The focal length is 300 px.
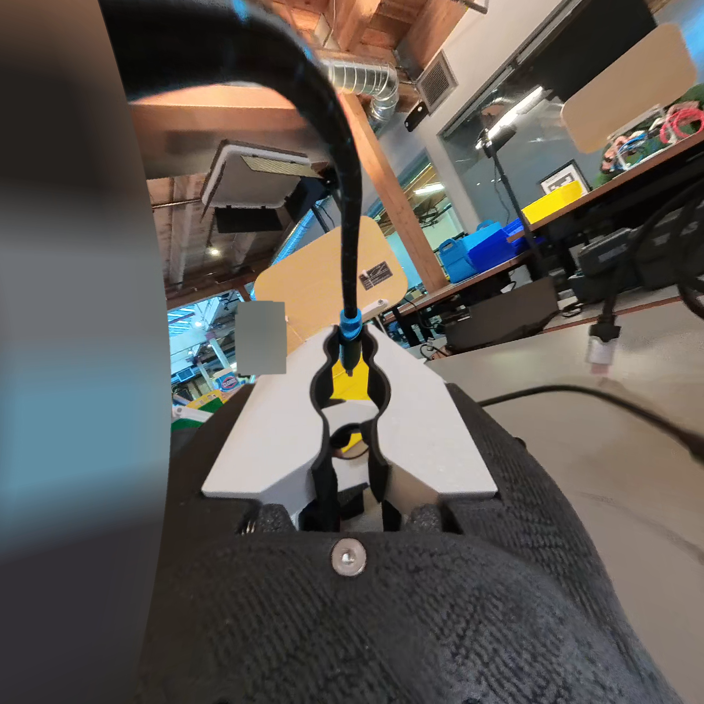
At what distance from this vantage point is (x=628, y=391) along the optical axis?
241mm

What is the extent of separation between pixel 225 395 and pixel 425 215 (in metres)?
4.073

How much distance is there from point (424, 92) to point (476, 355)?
14.196ft

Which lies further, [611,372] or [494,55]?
[494,55]

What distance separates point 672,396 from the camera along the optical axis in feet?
0.699

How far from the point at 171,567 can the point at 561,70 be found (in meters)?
1.759

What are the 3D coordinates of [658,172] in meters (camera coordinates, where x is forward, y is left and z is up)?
(1.179, -1.223, 0.718)

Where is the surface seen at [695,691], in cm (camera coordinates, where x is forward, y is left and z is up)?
(9.5, -11.0, -10.9)

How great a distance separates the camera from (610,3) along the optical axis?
3.150 feet

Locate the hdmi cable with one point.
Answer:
[348,236]

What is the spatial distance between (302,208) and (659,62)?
1.325 m

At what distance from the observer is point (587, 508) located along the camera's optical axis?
6.60 inches

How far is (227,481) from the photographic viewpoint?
66 millimetres

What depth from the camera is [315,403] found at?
89 millimetres

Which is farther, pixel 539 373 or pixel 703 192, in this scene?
pixel 539 373

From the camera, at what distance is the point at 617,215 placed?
136.3cm

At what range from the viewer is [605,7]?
969 millimetres

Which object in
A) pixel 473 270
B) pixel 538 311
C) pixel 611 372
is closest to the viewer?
pixel 611 372
